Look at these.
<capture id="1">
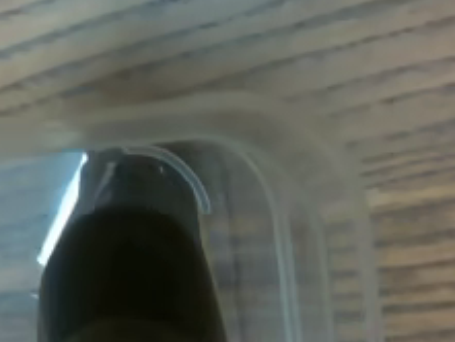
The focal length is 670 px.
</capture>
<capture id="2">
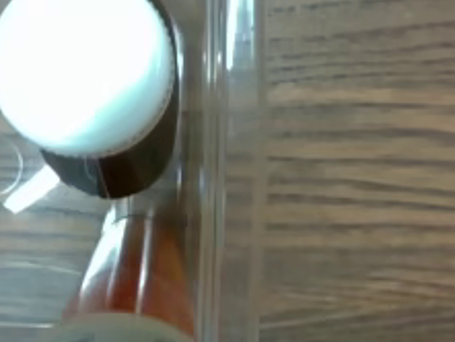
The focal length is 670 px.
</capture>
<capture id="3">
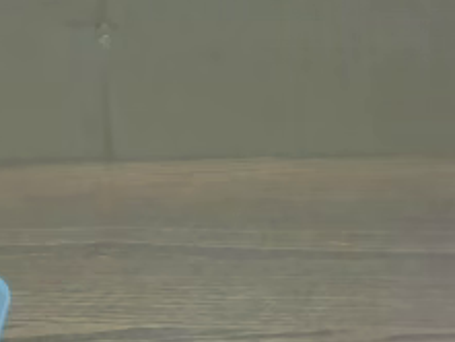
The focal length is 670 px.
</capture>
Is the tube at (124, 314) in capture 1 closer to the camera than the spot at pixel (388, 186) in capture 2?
yep
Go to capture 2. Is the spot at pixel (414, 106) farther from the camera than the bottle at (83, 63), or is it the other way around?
the spot at pixel (414, 106)
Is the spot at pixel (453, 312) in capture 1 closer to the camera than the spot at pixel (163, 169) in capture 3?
yep
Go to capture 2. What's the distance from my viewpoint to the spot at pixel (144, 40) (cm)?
around 10.3 cm
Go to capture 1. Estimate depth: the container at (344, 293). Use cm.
around 20.4 cm
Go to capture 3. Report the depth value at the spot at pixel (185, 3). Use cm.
around 57.5 cm
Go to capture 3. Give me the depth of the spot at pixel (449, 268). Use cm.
around 47.1 cm
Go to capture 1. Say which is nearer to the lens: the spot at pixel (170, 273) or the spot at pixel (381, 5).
the spot at pixel (170, 273)
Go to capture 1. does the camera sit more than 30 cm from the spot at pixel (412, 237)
nope
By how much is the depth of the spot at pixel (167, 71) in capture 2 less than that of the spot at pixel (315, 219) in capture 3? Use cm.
42.7 cm
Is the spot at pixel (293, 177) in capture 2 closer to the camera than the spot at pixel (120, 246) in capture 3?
yep
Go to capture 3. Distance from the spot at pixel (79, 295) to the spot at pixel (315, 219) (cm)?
around 19.8 cm
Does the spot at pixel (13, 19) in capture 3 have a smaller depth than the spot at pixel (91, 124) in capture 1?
nope
